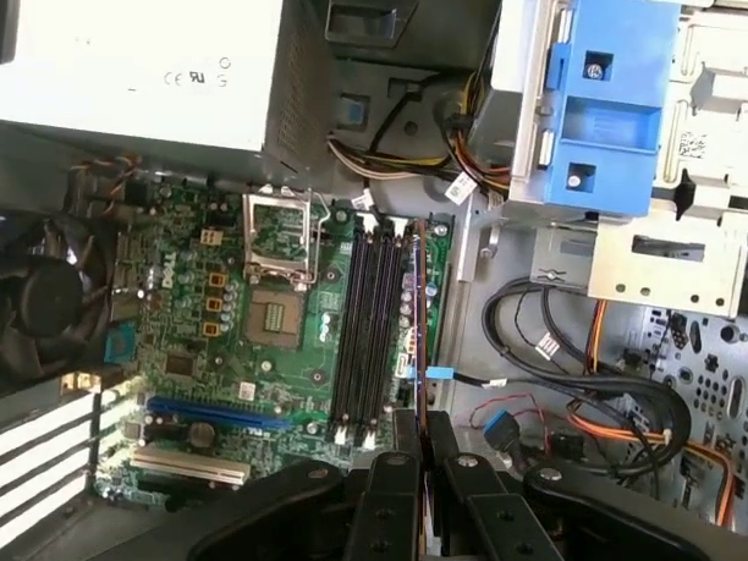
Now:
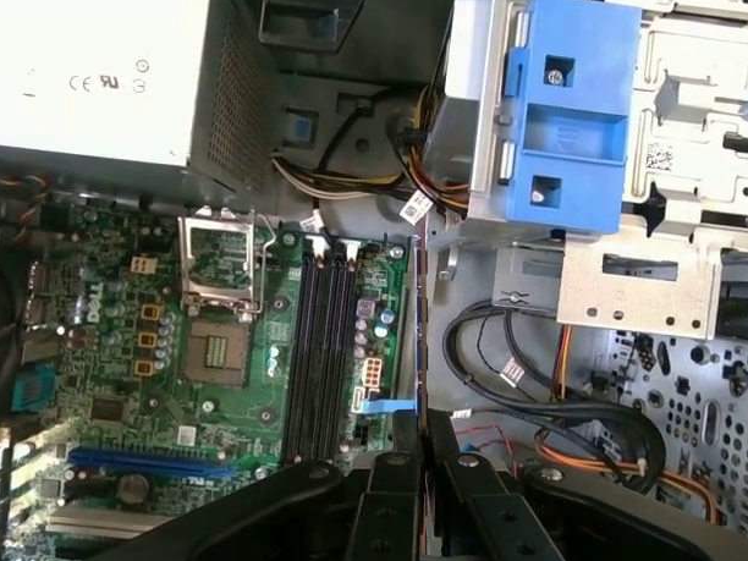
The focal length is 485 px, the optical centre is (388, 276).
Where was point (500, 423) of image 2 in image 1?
[534, 393]
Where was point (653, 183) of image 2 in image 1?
[684, 170]
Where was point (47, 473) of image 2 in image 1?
[129, 417]
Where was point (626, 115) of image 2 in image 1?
[660, 107]
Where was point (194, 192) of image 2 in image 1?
[258, 172]
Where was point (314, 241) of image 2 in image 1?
[365, 218]
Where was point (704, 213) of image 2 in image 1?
[733, 198]
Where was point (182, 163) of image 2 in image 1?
[258, 148]
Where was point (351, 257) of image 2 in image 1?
[398, 233]
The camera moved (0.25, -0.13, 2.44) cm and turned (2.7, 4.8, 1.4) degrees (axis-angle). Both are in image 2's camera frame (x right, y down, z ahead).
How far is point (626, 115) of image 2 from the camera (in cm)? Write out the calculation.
Same point in image 1: (660, 107)
Lens distortion: small
With the camera's turn undone = (660, 107) rotated by (-2.7, -4.8, -1.4) degrees = (602, 133)
Parallax in x = 602 - 626 = -24 px
Pixels from centre = 602 - 388 = 214 px
Depth = (focal length * move right - pixels from centre * move ahead) / parallax = (485 * 0.25 - 214 * 2.44) / (-24) = (121.25 - 522.16) / (-24) = -400.91 / (-24) = 16.7 cm
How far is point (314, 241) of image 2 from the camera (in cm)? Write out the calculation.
Same point in image 1: (365, 218)
Lens distortion: small
With the camera's turn undone = (365, 218) rotated by (-2.7, -4.8, -1.4) degrees = (323, 242)
Parallax in x = 323 - 314 = 9 px, too small to triangulate
Estimated depth ≈ 31.2 cm
